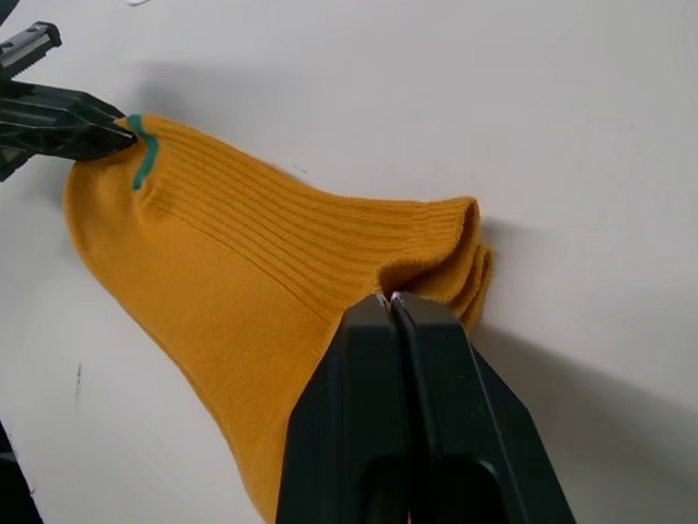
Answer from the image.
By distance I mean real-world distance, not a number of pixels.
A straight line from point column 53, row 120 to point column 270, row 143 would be 3.9 in long.
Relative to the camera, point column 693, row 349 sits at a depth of 4.0 in.
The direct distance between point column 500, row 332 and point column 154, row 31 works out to 13.1 in.
